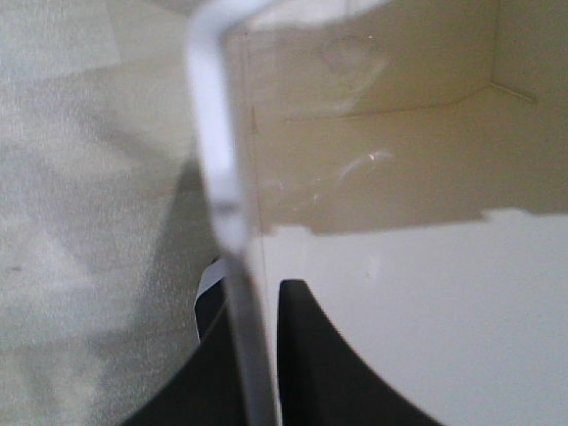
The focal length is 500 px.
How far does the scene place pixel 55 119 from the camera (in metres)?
0.699

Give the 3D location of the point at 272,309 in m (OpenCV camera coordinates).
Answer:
(-0.007, 0.053, 0.281)

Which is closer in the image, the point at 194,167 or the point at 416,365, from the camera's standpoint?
the point at 416,365

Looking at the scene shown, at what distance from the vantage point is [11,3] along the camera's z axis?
0.652 meters

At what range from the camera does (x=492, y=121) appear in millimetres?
470

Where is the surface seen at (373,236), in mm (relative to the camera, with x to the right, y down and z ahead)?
(56, 15, 320)

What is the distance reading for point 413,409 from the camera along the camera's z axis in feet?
0.235

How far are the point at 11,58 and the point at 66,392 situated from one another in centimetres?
54.0

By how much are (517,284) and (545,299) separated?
14mm

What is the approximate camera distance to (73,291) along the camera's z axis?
78.7 centimetres

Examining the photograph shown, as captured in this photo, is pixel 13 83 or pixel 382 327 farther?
pixel 13 83

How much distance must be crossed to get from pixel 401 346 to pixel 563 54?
308 mm

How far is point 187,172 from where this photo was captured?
73.5 centimetres

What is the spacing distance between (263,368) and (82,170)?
27.09 inches

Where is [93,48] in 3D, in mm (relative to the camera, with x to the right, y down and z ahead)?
(-259, -224, 675)

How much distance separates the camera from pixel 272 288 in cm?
29.7

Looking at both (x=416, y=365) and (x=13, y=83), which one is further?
(x=13, y=83)

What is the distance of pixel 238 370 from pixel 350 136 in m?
0.448

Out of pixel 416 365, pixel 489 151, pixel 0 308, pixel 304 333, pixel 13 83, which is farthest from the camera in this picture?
pixel 0 308

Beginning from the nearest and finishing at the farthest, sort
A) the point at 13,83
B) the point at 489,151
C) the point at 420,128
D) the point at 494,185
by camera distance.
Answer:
1. the point at 494,185
2. the point at 489,151
3. the point at 420,128
4. the point at 13,83

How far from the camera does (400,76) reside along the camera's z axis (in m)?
0.537

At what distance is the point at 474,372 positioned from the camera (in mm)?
238

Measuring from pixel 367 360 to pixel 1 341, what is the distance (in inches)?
30.21
